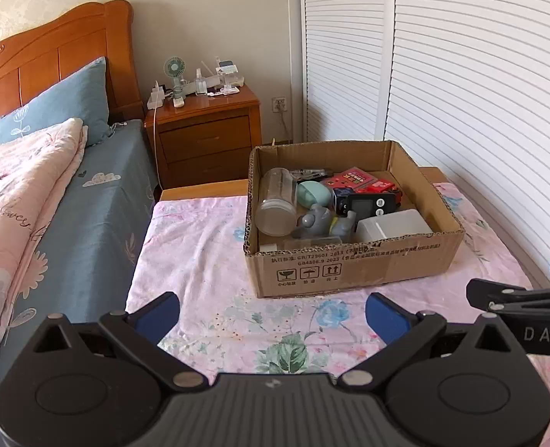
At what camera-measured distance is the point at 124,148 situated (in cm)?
88.5

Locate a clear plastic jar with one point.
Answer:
(276,203)

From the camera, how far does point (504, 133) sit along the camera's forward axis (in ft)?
1.330

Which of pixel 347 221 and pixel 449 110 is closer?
pixel 347 221

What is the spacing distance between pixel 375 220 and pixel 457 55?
46.8 cm

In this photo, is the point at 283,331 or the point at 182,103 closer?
the point at 283,331

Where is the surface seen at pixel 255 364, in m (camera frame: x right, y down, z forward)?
(-0.020, 0.143, 0.266)

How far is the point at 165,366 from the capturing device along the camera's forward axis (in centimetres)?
6.3

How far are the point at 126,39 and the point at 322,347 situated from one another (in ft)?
4.342

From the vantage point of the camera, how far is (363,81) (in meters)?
0.880

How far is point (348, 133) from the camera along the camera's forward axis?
1.114 metres

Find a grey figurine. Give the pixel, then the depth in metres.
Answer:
(315, 222), 0.339 metres

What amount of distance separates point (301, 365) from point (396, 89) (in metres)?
0.754

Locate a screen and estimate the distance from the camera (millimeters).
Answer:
(369, 203), 358 millimeters

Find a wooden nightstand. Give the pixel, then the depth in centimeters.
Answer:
[207,138], 112.2 centimeters

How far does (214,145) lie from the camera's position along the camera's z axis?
1156 millimetres

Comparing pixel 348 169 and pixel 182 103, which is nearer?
pixel 348 169

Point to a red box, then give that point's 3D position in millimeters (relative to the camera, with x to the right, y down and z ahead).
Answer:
[353,178], at (130, -74, 460)

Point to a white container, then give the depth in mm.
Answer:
(392, 226), 322 mm

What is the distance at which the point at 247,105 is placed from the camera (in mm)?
1075

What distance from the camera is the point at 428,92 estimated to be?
1.918ft

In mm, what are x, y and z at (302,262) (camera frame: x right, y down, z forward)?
(27, 39, 284)

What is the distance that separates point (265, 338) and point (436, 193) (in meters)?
0.280
